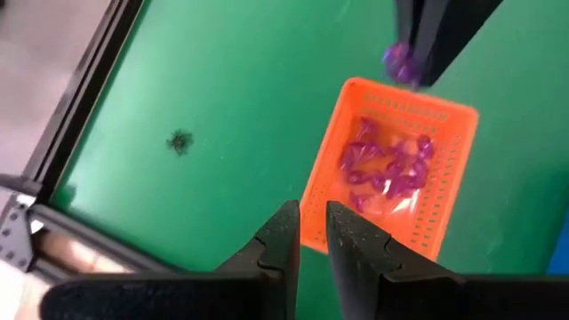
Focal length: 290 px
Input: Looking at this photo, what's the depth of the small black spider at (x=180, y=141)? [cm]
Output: Somewhere near 34 centimetres.
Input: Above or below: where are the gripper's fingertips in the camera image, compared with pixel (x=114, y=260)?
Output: In the camera image, the gripper's fingertips are above pixel (x=114, y=260).
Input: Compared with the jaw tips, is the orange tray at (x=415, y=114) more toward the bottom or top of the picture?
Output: The orange tray at (x=415, y=114) is nearer the top of the picture than the jaw tips.
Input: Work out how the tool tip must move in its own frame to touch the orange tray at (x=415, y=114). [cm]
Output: Estimate: 11 centimetres to the right, 1 centimetre up and 16 centimetres forward.
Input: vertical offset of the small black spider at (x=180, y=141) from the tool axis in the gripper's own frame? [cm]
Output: The TCP, moving up or down in gripper coordinates to center on the small black spider at (x=180, y=141), needs to go 4 centimetres down.
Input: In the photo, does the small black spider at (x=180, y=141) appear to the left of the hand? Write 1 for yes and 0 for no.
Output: 1
